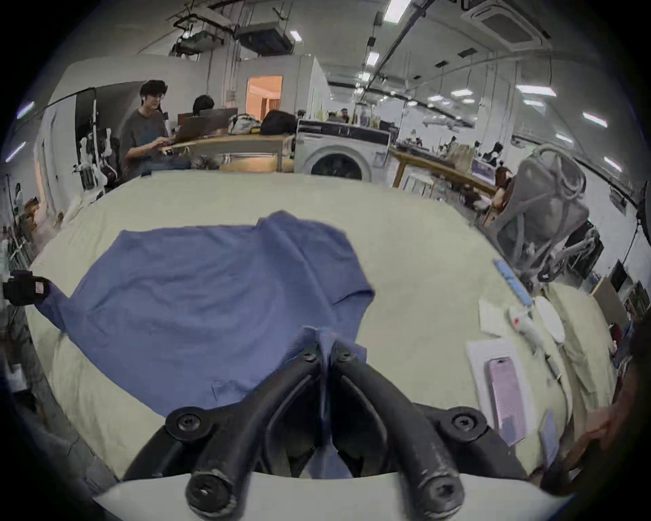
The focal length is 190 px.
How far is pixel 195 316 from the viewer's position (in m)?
0.235

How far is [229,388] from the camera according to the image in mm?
174

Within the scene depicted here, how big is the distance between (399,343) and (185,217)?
598mm

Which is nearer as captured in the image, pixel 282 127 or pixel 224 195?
pixel 224 195

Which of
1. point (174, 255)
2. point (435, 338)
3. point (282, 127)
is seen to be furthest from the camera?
point (282, 127)

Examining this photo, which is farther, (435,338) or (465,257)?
(465,257)

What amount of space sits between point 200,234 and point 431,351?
1.640 feet

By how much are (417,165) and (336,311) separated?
1205 millimetres

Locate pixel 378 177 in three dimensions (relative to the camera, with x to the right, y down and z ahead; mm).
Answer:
(355, -552, 1181)

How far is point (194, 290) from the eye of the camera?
26.8cm

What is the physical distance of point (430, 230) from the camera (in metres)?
0.575

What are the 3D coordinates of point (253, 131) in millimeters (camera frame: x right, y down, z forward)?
(-475, -853, 1027)

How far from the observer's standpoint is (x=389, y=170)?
115.7cm

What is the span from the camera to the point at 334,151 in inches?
42.92

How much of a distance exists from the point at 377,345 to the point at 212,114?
169.8 centimetres

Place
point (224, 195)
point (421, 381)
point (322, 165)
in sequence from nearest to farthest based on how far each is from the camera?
point (421, 381), point (224, 195), point (322, 165)

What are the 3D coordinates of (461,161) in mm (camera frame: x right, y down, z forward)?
(941, -688, 1001)

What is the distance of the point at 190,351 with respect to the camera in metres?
0.194

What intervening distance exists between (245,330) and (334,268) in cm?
18.1

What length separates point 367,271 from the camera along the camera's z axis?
1.212 feet

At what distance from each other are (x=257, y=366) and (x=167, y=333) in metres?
0.146

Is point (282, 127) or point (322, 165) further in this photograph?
point (322, 165)

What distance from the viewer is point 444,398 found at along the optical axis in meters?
0.183
